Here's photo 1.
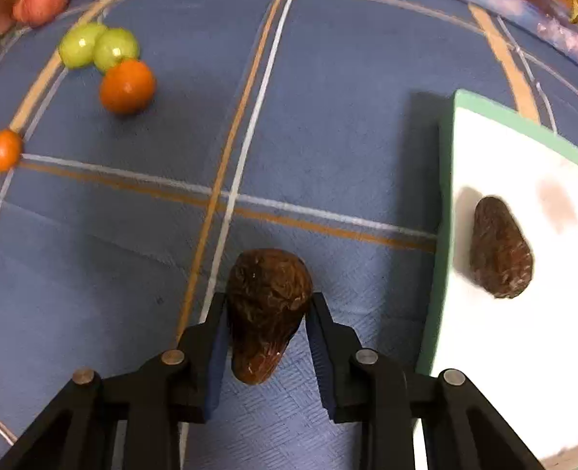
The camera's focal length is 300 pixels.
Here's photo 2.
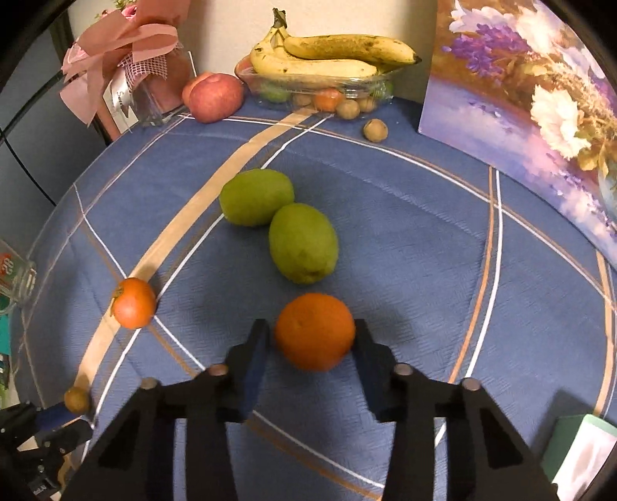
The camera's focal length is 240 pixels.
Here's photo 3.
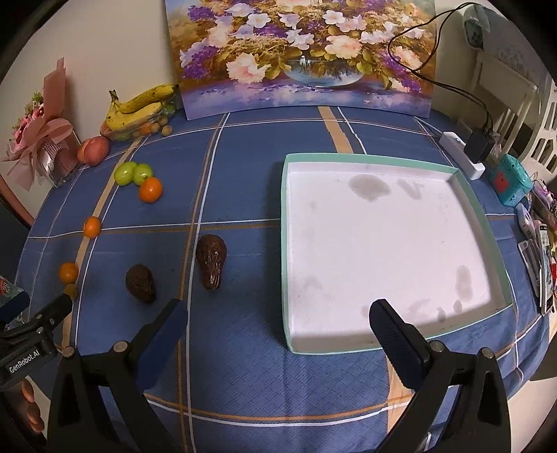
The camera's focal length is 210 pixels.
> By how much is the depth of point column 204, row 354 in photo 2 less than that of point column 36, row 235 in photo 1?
2.0 centimeters
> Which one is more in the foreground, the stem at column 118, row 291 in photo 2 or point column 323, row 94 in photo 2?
the stem at column 118, row 291 in photo 2
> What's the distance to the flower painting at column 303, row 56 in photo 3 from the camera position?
31.1 centimeters
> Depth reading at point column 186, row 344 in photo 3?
18.5 centimeters
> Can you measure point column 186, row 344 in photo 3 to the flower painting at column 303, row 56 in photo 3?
51.1 centimeters
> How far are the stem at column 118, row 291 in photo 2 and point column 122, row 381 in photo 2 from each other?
6.9 centimeters
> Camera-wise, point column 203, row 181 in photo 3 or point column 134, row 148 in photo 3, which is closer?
point column 203, row 181 in photo 3
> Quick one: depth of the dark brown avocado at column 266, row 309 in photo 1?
10.5 centimeters
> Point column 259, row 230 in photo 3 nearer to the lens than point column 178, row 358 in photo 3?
no
